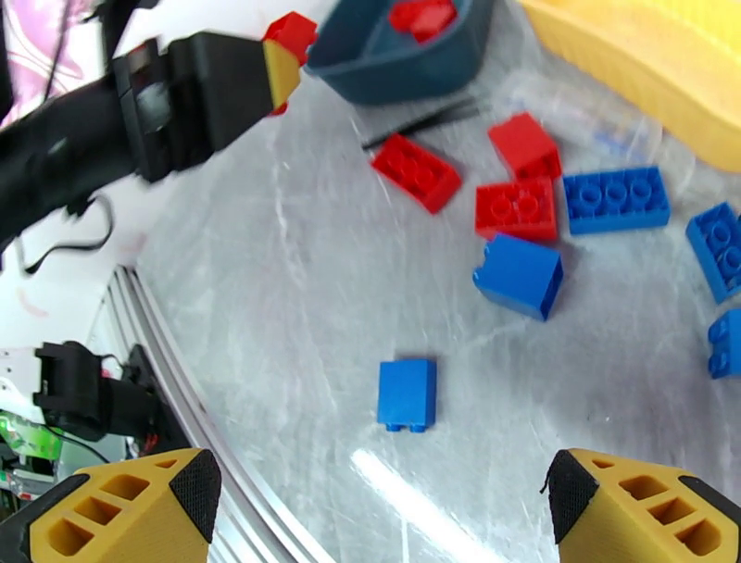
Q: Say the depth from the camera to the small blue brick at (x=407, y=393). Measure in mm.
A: 219mm
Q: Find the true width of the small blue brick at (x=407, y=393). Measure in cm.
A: 3.4cm
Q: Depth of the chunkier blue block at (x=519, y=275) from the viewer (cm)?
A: 19.2cm
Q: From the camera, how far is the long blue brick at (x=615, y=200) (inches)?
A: 7.5in
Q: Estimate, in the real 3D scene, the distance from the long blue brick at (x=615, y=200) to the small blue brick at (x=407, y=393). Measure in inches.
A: 6.5in
